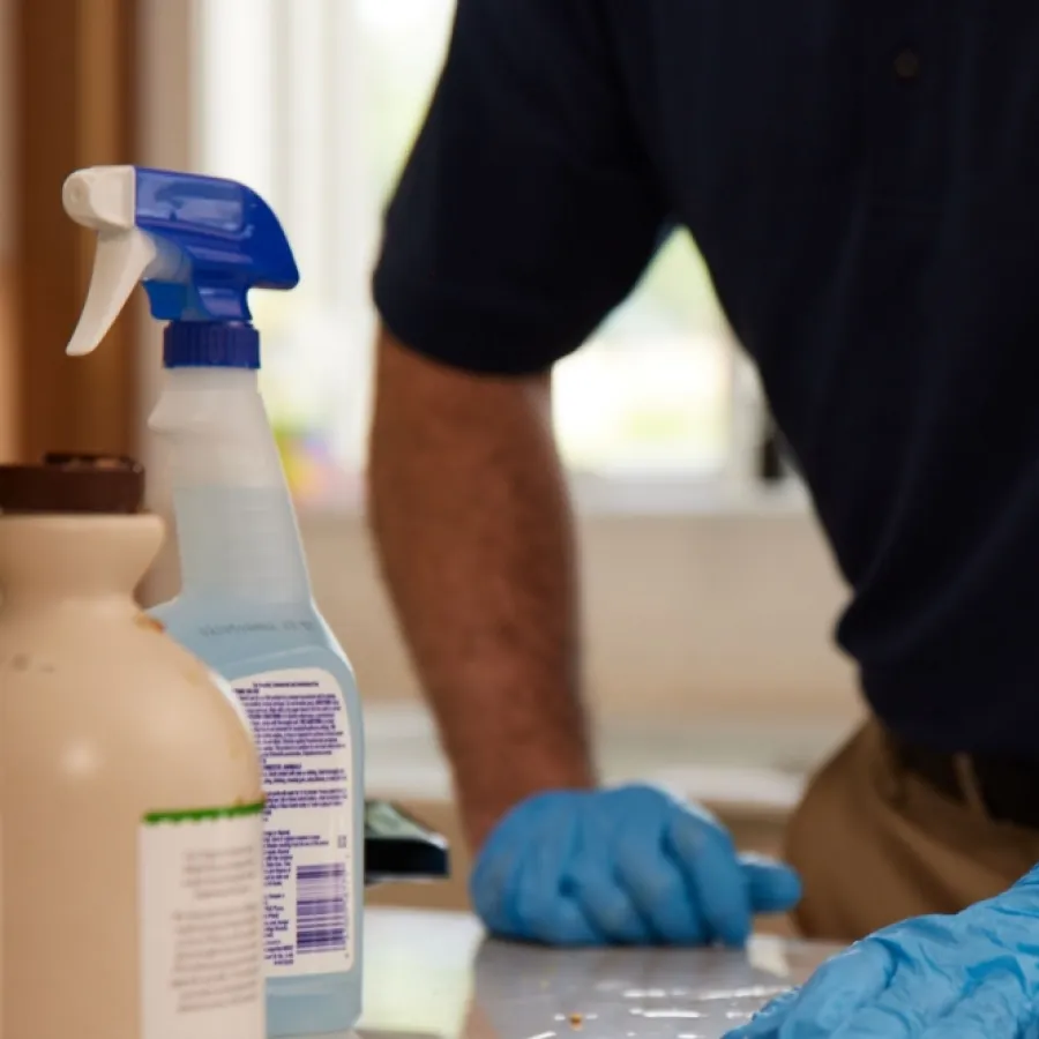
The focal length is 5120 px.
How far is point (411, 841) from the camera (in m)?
2.074
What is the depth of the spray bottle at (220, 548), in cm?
184.1
